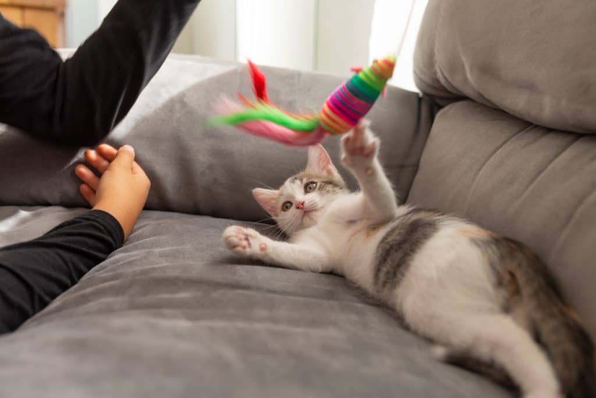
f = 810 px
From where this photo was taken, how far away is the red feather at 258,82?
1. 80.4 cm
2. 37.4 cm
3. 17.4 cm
1
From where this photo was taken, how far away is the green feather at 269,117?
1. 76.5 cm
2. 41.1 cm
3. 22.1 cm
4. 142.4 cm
1
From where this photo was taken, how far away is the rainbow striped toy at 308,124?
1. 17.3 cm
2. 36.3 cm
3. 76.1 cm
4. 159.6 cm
3
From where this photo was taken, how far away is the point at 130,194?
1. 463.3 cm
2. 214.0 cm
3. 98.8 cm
3
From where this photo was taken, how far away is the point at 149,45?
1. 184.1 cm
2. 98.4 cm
2
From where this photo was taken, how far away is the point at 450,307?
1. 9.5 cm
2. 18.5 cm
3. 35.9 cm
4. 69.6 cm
4
